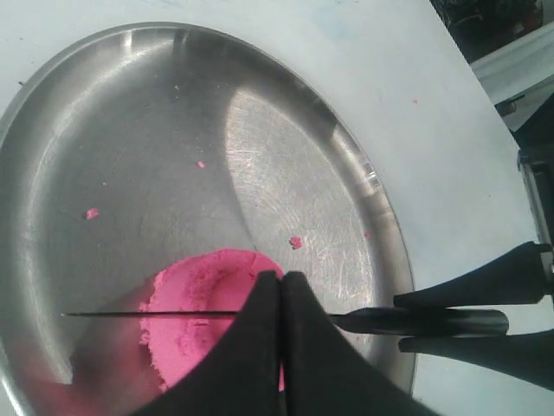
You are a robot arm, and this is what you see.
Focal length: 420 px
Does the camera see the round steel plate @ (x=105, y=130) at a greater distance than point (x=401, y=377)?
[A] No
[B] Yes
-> A
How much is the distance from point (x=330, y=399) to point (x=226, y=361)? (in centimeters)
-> 2.0 cm
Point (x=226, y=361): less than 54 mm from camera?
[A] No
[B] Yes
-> A
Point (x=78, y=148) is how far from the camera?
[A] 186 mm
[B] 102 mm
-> A
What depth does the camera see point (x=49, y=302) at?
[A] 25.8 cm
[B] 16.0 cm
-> B
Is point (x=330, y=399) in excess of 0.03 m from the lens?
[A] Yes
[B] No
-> A
